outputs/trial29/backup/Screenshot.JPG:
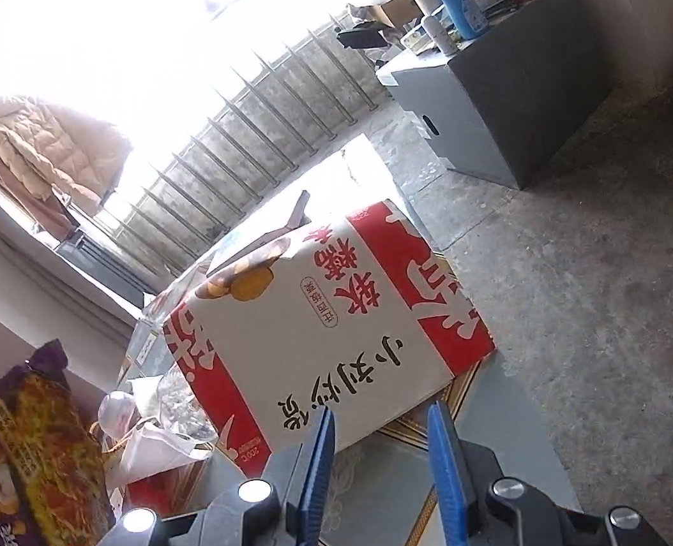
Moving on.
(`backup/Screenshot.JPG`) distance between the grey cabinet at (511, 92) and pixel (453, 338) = 845mm
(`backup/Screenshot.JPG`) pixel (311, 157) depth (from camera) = 2249mm
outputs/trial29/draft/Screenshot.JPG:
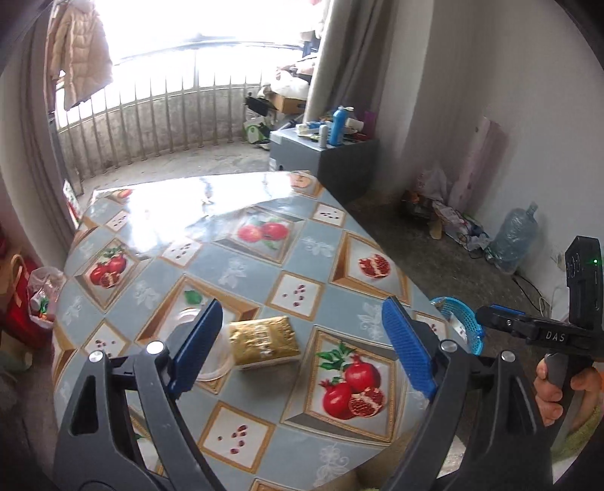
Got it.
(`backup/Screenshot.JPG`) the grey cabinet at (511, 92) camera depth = 809mm
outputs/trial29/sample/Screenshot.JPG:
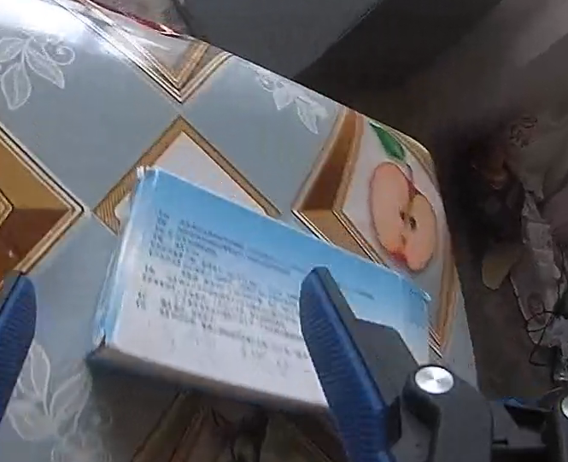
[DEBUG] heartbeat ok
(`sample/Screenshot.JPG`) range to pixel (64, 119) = 197mm
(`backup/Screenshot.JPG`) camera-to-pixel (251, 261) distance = 246mm
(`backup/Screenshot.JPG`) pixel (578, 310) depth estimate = 634mm
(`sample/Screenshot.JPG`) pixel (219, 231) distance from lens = 188mm
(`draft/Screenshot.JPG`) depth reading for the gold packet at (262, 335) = 241mm
